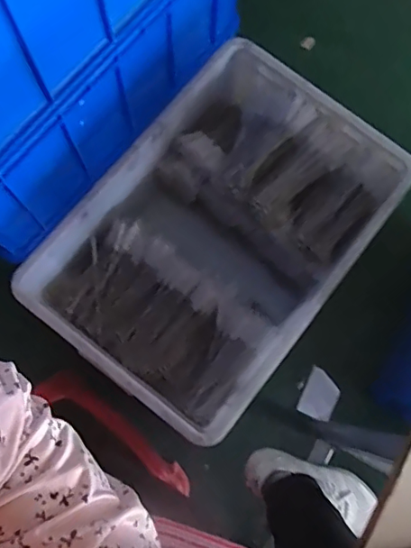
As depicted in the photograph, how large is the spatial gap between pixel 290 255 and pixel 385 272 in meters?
0.265

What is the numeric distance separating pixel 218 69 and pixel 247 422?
2.149ft

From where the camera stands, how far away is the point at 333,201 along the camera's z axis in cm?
89.2

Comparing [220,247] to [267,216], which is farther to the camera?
[220,247]

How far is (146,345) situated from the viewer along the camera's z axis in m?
0.905

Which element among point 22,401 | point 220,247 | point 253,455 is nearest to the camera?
point 22,401

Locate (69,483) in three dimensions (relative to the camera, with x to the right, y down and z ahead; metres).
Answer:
(-0.076, 0.118, 0.293)

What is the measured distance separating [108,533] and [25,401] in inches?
3.58

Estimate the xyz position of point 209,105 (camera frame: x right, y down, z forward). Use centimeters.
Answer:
(0.8, -30.9, 95.9)

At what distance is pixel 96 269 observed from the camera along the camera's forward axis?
923mm

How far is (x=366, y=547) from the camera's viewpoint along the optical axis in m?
0.361

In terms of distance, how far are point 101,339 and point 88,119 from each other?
361 mm

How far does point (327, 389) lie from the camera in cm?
101.9

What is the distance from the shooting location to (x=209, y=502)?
961 mm

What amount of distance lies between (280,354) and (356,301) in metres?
0.347

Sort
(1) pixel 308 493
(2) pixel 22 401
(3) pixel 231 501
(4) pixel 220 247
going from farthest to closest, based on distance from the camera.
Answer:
(4) pixel 220 247 > (3) pixel 231 501 > (1) pixel 308 493 > (2) pixel 22 401

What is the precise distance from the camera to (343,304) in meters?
1.098

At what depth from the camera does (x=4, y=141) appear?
609mm

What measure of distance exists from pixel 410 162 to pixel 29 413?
0.770 meters

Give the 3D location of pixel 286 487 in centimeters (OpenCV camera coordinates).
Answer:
(12.2, 32.2, 77.8)

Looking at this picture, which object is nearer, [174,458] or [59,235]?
[59,235]

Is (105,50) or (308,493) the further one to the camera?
(308,493)

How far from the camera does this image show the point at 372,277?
3.548 feet
